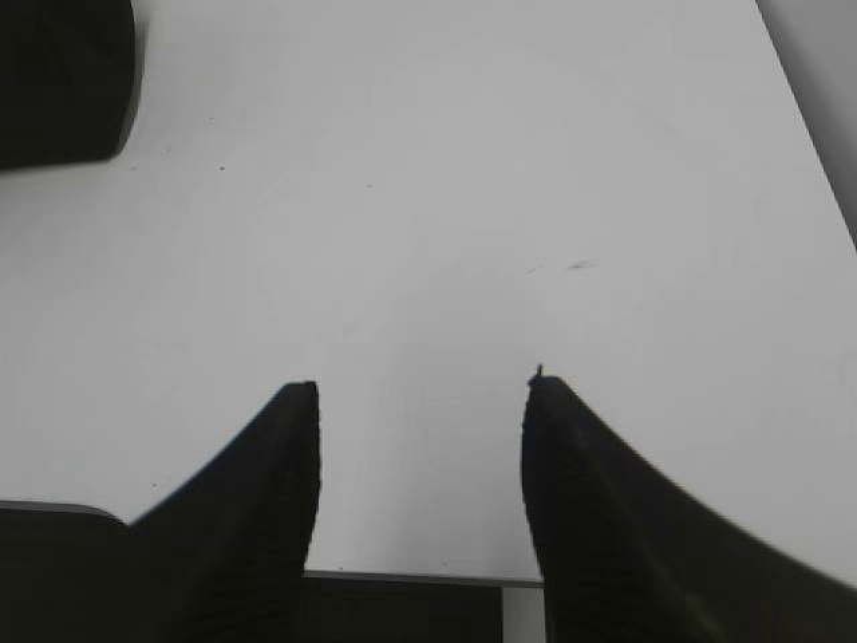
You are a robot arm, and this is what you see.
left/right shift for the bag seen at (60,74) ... 158 mm left.
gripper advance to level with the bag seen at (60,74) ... 214 mm.
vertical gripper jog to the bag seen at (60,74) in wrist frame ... 42 mm up.
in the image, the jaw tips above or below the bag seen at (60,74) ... Below.
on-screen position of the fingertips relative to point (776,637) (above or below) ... Above.
